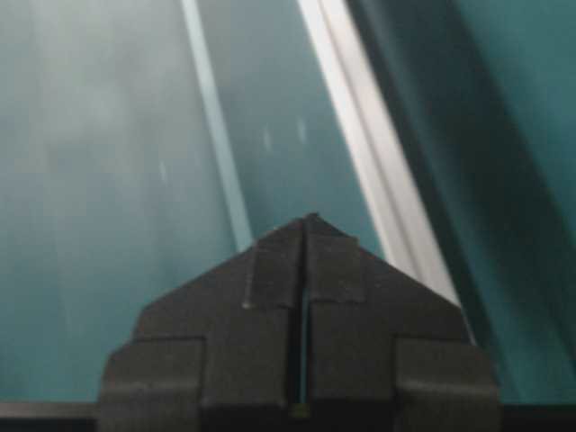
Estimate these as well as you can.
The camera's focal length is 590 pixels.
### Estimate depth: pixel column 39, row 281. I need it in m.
0.445 m

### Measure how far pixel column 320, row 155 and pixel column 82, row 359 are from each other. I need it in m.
0.228 m

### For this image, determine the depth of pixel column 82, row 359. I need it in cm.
41.6 cm

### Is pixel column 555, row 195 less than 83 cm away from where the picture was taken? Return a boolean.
true

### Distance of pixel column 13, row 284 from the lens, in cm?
44.8 cm

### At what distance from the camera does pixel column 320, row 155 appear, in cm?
44.0 cm

